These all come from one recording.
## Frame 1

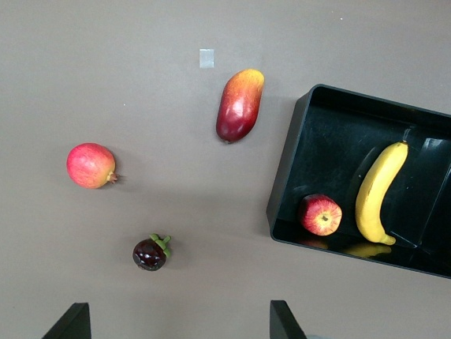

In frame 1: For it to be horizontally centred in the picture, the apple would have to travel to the left.
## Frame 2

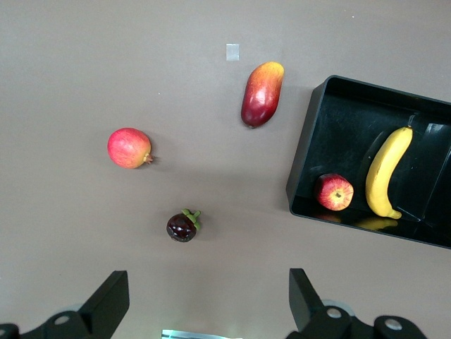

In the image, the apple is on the right.
